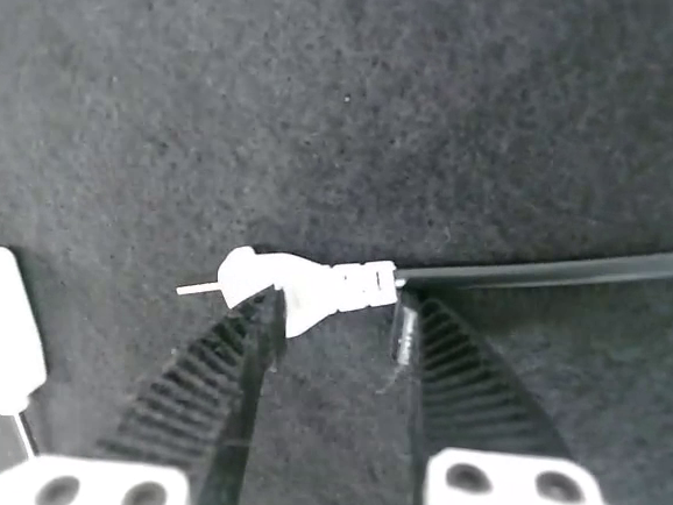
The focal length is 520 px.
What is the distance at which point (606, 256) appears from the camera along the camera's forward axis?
120 mm

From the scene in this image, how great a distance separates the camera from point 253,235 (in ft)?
0.502

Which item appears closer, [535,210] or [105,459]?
[105,459]

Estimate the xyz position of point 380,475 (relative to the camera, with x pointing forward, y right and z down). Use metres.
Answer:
(0.168, 0.014, 0.071)

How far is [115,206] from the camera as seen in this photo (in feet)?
0.554

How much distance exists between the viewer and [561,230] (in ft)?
0.396

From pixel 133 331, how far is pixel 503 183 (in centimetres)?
13.4

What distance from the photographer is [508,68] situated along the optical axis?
0.114m

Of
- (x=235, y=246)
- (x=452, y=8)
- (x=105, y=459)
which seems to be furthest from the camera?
(x=235, y=246)

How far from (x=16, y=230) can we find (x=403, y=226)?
143 mm

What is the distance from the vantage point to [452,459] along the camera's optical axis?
0.081 meters

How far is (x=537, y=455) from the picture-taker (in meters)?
0.085

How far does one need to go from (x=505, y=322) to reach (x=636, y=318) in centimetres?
2.9

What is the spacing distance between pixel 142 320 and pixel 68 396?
6.0 centimetres

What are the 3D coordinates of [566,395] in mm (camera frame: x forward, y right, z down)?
(133, 58, 36)

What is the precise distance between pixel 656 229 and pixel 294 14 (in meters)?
0.096

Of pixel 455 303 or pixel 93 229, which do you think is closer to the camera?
pixel 455 303

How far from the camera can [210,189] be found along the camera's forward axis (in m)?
0.153

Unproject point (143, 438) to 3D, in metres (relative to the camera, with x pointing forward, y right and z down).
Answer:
(0.090, -0.032, 0.031)

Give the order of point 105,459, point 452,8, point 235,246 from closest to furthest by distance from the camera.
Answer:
point 105,459 → point 452,8 → point 235,246

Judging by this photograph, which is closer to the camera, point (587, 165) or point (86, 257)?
point (587, 165)

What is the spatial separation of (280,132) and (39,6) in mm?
85

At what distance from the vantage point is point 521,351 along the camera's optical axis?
13.3 cm
